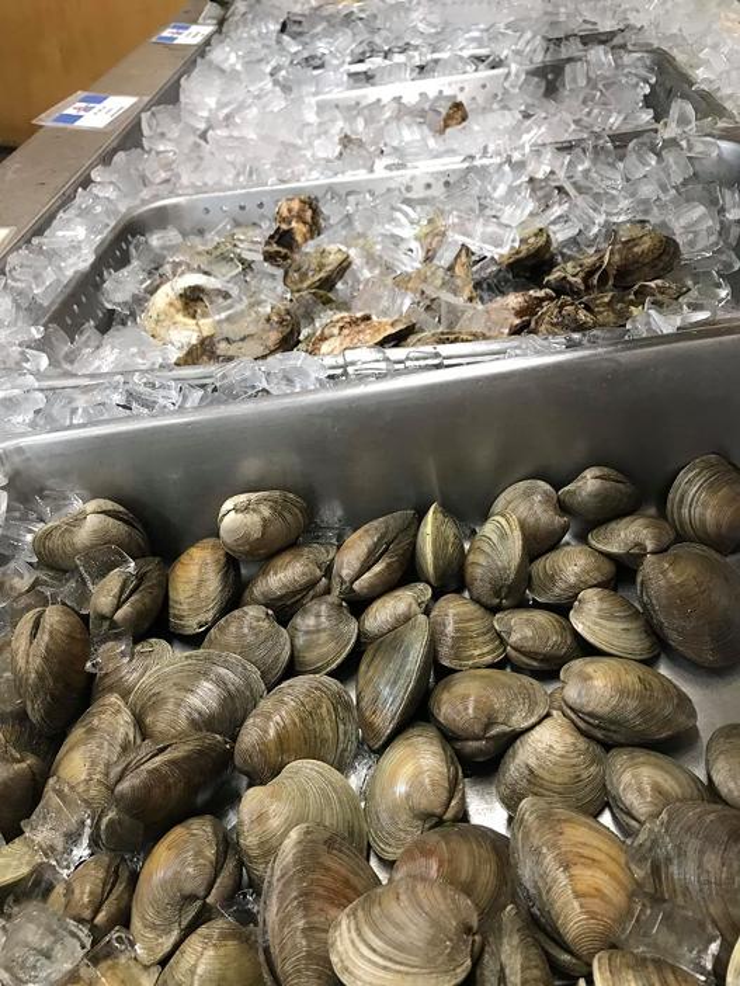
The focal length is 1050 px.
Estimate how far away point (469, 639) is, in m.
0.55
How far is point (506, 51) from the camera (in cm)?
102.5
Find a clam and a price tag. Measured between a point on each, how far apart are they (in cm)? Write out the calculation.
Clam: at (570, 881), depth ≈ 44.6 cm
Price tag: at (87, 111), depth ≈ 99.0 cm
Gap across the image ≈ 63.4 cm
Depth gap = 99.0 - 44.6 = 54.4 cm
Total distance = √(gap across the image² + depth gap²) = √(63.4² + 54.4²) = 83.5 cm
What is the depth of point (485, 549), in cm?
56.8
